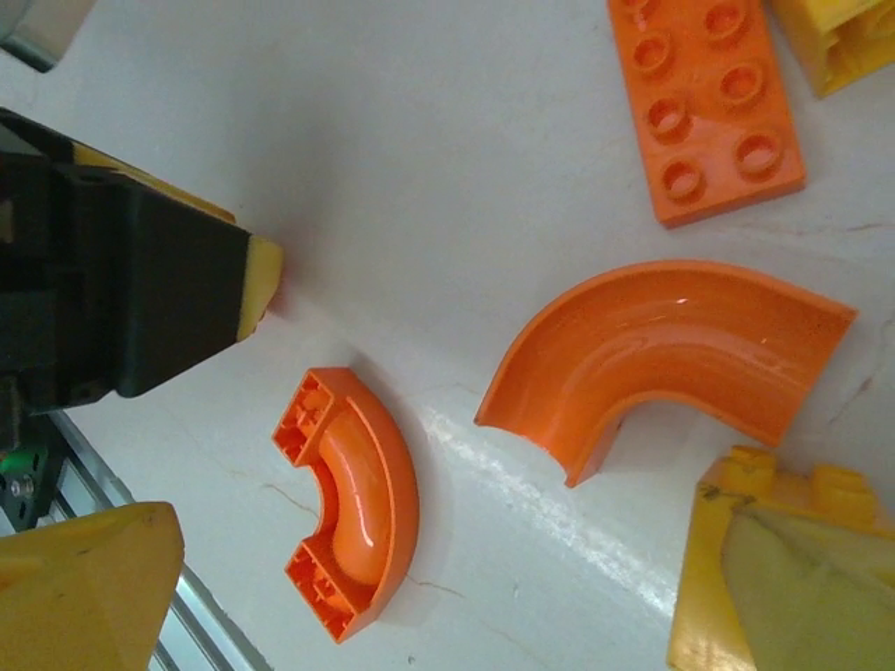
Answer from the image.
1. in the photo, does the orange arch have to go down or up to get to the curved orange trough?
up
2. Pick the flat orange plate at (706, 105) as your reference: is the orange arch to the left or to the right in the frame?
left
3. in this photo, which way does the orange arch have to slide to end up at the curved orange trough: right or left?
right
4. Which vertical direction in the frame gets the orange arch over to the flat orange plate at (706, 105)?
up
